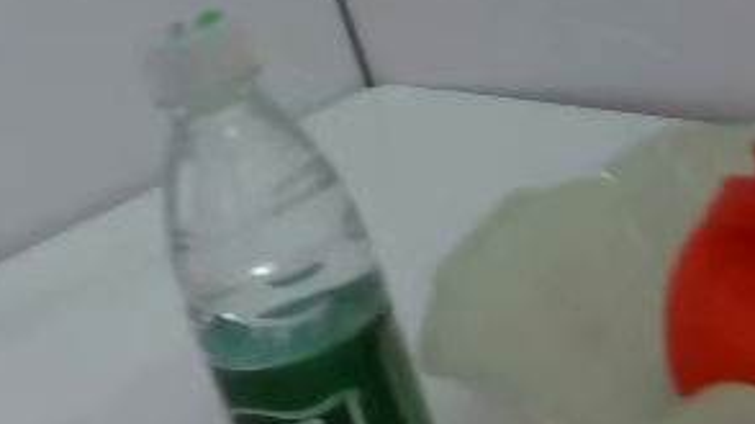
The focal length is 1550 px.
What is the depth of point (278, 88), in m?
1.002
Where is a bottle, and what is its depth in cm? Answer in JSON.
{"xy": [278, 273], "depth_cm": 44.1}
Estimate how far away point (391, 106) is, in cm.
96.3
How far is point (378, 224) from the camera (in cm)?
77.2
